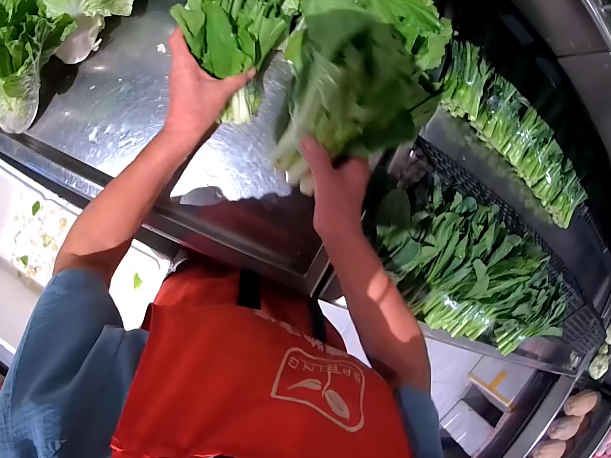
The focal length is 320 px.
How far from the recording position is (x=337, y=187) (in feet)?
1.087

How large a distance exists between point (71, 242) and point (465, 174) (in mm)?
618

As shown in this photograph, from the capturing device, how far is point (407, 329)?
1.140 ft

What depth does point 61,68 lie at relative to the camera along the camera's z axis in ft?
1.138

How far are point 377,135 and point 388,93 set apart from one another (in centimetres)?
5.3

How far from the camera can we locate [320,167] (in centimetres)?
32.5

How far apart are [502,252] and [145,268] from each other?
641 millimetres

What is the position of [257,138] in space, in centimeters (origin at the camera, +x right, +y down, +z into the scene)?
(-7.1, -13.7, 46.3)

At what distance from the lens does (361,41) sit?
24.1 cm

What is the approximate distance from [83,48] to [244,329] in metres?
0.441

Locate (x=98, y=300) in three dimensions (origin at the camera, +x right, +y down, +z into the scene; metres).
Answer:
(-0.190, 0.071, 0.244)

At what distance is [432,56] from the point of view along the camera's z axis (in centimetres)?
33.5

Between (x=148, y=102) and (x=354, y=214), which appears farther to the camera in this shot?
(x=148, y=102)

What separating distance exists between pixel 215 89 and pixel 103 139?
0.757 ft

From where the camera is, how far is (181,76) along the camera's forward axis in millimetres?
298

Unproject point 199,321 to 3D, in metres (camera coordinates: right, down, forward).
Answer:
(-0.089, 0.081, 0.253)

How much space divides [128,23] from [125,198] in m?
0.328

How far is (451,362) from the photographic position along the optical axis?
6.889 ft

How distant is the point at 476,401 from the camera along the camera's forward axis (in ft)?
7.878
